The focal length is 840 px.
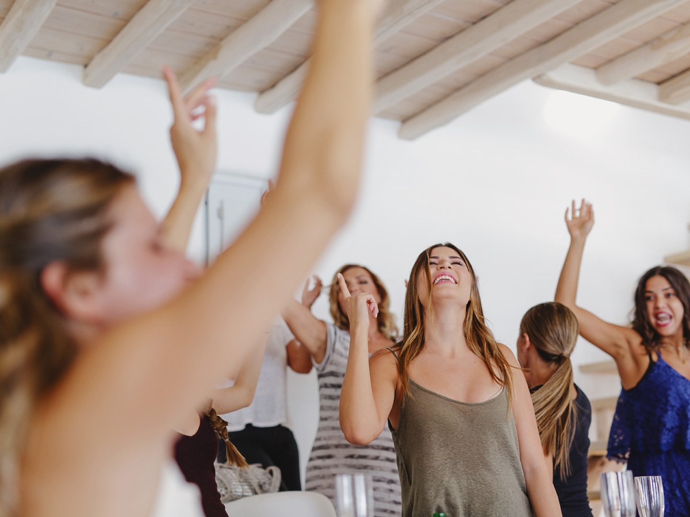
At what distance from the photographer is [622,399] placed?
3.51 metres

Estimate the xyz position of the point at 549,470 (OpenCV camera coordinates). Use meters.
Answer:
(0.64, 0.66, 2.62)

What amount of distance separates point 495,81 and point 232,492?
274cm

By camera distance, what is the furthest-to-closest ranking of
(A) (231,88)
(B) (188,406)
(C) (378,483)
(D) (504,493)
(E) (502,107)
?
(E) (502,107) > (A) (231,88) > (C) (378,483) > (D) (504,493) > (B) (188,406)

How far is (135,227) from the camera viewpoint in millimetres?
686

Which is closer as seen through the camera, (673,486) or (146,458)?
(146,458)

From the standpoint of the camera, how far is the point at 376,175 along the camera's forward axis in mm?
4913

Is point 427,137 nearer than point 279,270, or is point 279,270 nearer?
point 279,270

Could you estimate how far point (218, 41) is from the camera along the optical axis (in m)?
4.00

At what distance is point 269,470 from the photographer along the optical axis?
10.1 ft

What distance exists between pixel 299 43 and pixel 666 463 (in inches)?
98.1

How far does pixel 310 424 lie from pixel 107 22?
7.39ft

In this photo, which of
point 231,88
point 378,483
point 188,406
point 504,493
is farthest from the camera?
point 231,88

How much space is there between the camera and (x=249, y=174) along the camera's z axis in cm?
454

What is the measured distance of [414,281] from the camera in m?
2.52

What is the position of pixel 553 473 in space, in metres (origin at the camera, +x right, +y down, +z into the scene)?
(0.71, 0.74, 2.88)

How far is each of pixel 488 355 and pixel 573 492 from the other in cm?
82

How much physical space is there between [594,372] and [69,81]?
11.4 feet

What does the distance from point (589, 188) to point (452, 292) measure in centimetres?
348

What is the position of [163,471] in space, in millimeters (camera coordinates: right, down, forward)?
(-143, 169, 667)

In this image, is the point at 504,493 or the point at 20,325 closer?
the point at 20,325

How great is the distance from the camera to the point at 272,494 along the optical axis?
230 centimetres

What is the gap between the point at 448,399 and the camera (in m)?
2.24
